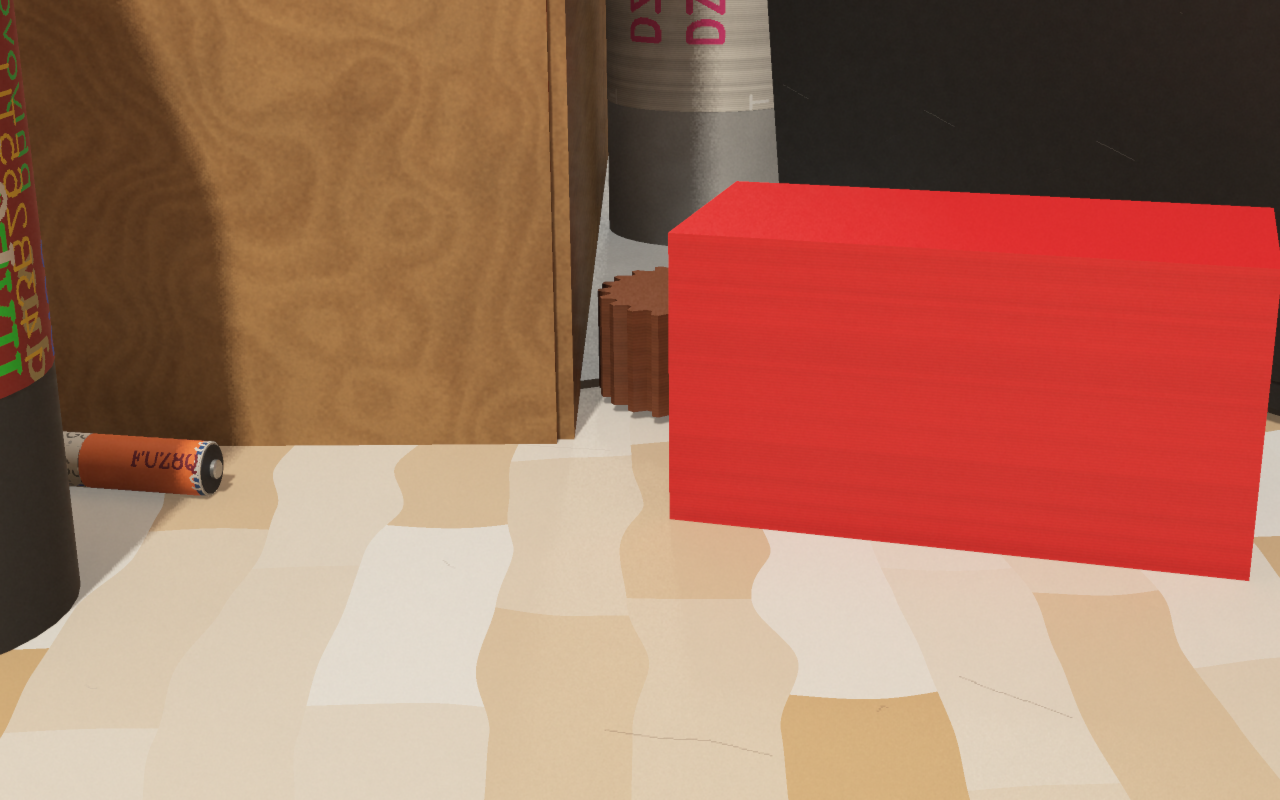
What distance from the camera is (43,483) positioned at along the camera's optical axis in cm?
27.9

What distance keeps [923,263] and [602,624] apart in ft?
0.264

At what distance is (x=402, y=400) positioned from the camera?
362mm

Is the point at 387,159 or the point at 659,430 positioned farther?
the point at 659,430

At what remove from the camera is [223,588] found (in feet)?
0.975

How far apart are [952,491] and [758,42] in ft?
0.769

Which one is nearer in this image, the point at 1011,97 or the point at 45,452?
the point at 45,452

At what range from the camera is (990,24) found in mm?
408

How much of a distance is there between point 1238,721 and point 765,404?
0.324ft

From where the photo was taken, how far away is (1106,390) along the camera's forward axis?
0.294m

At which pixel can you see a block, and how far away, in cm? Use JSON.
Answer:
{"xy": [975, 371], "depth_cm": 29.9}

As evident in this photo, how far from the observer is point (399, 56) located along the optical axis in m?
0.341

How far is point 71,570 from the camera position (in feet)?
0.954

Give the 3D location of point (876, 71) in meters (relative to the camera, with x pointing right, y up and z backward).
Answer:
(0.060, 0.083, -0.446)

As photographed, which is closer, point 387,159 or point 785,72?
point 387,159

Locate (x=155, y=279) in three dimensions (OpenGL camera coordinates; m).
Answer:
(-0.097, 0.024, -0.355)

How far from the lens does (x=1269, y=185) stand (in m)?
0.355

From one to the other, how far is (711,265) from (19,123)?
4.53 inches
